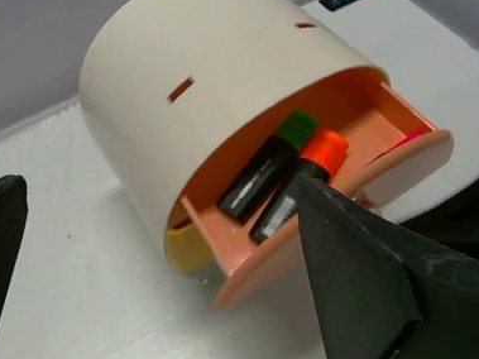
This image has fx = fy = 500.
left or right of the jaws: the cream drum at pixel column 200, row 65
right

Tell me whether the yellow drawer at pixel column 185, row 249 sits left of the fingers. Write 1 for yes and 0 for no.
0

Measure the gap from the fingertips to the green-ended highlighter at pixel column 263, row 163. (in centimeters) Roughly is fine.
roughly 23 centimeters

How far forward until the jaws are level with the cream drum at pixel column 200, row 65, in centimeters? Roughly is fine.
roughly 18 centimeters

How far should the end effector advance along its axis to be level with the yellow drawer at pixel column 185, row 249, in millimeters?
roughly 96 millimeters

